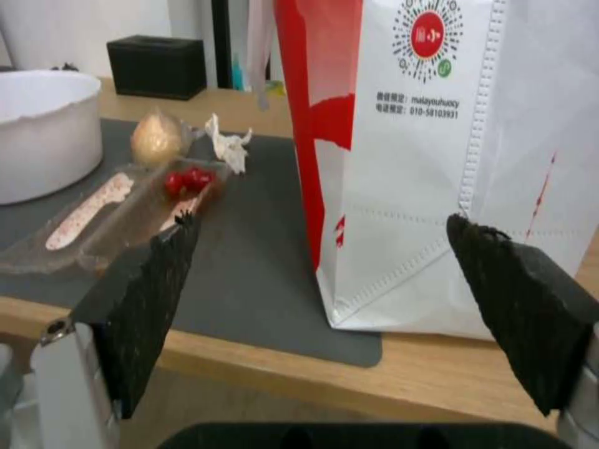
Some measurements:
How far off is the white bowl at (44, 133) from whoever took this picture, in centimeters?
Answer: 39.0 cm
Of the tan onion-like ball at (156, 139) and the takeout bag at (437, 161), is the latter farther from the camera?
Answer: No
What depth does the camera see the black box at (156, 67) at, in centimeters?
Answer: 74.3 cm
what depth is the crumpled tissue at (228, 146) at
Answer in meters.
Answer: 0.514 m
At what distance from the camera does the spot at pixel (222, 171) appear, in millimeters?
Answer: 441 mm
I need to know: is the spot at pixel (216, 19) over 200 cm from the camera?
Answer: No
